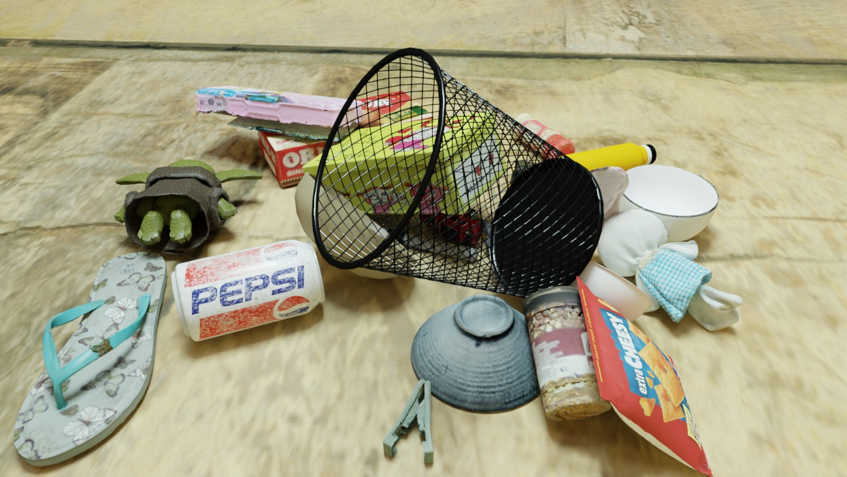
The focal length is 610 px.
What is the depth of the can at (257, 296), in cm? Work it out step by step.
Endpoints: (176, 305), (320, 269)
Physical size ≈ 14.9 cm
Size in the image = sqrt((320 - 176)^2 + (305 - 269)^2) = 148 px
Depth = focal length * physical size / size in the image = 610 * 14.9 / 148 = 61.4 cm
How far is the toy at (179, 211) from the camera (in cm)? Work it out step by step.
Endpoints: (120, 178), (261, 177)
Physical size ≈ 17.0 cm
Size in the image = sqrt((261 - 120)^2 + (178 - 177)^2) = 141 px
Depth = focal length * physical size / size in the image = 610 * 17.0 / 141 = 73.5 cm
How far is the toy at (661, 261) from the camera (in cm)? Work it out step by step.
Endpoints: (612, 215), (721, 329)
Physical size ≈ 16.8 cm
Size in the image = sqrt((721 - 612)^2 + (329 - 215)^2) = 158 px
Depth = focal length * physical size / size in the image = 610 * 16.8 / 158 = 64.9 cm
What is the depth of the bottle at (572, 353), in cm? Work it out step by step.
Endpoints: (543, 289), (580, 419)
Physical size ≈ 11.9 cm
Size in the image = sqrt((580 - 543)^2 + (419 - 289)^2) = 135 px
Depth = focal length * physical size / size in the image = 610 * 11.9 / 135 = 53.8 cm
